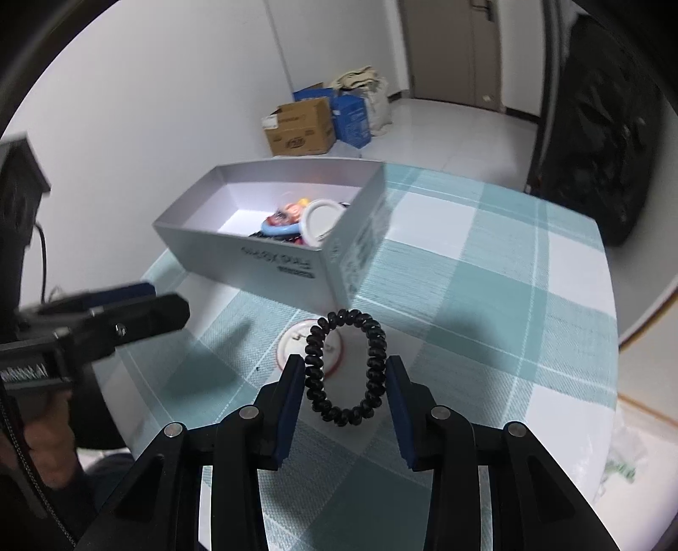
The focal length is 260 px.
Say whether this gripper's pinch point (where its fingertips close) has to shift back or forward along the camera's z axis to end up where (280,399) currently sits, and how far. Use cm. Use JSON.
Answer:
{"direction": "back", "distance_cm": 4.6}

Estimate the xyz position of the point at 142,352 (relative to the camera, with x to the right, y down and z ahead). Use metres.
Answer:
(-0.178, 0.050, 0.173)

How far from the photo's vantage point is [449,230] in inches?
7.76

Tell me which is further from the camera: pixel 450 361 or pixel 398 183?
pixel 398 183

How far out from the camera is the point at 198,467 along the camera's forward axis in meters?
0.062

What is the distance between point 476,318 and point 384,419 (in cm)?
8.2

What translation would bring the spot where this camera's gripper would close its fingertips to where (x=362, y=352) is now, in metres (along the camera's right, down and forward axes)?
(0.009, -0.003, 0.019)

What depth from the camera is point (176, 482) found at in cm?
4.3

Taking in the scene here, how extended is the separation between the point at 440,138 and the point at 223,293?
1488 millimetres

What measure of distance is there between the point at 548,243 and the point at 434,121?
173.5 cm

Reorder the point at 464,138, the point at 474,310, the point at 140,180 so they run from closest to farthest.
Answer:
the point at 474,310 → the point at 140,180 → the point at 464,138

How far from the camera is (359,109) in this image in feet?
3.494

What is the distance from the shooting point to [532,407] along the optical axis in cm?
10.6

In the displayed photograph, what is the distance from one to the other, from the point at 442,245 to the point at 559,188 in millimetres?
320

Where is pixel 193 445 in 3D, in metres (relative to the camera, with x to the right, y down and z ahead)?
(-0.049, 0.048, 0.063)

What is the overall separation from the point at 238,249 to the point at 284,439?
0.361ft

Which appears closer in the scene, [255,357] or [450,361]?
[450,361]

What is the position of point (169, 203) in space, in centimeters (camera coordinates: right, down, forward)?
(-66.6, -34.4, 77.9)

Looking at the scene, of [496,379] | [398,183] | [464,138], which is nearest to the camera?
[496,379]

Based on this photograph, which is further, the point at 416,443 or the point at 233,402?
the point at 233,402

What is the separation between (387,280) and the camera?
6.97 inches

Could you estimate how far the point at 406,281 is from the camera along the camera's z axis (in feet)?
0.572

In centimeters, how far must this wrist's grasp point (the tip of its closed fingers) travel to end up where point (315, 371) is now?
2.0

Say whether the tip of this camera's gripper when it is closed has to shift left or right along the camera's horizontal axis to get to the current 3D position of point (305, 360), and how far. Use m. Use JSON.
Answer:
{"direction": "left", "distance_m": 0.020}

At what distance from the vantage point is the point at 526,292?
0.489 feet

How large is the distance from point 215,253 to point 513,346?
0.200 m

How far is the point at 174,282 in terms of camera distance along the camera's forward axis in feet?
0.713
